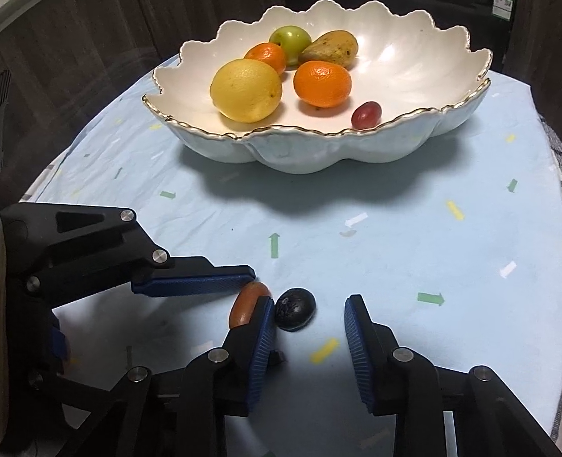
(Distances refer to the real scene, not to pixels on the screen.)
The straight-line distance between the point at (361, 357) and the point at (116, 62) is 58.8 cm.
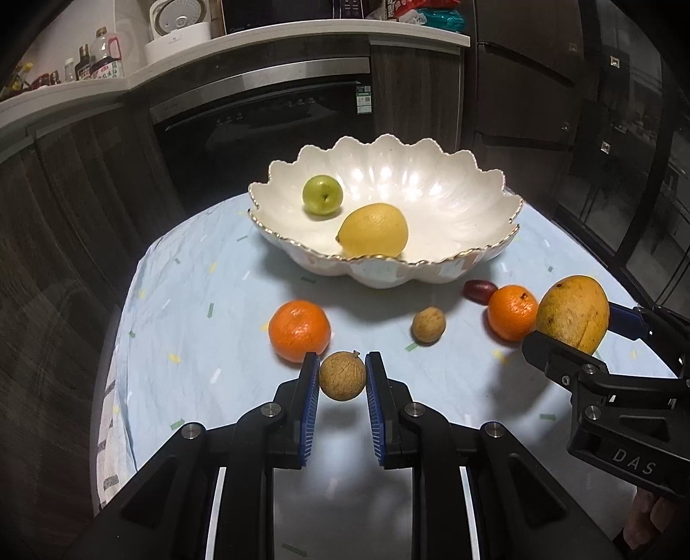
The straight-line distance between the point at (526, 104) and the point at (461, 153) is 74.9 cm.
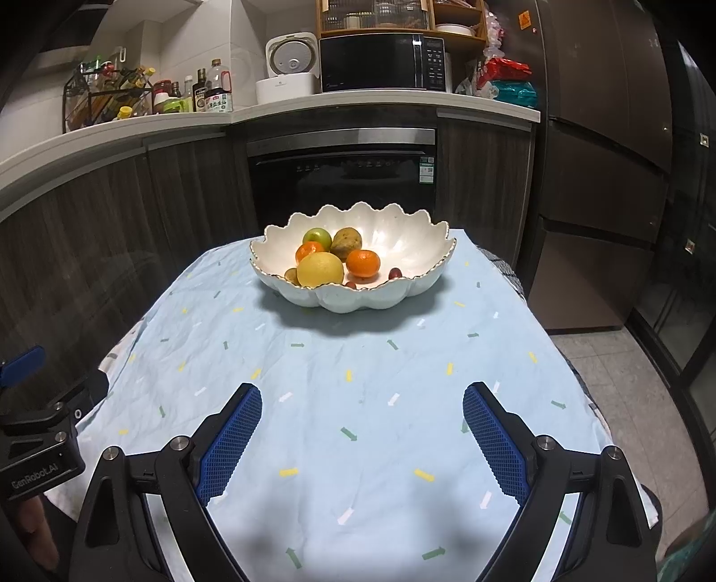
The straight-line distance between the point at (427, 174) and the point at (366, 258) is 55.6 cm.
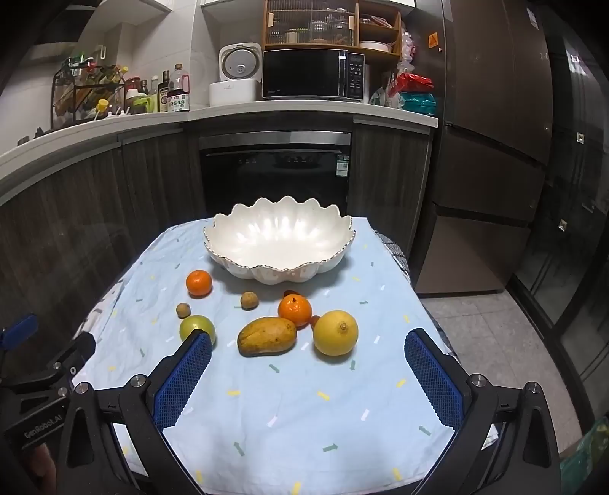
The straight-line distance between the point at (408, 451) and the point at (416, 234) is 97.6 cm.
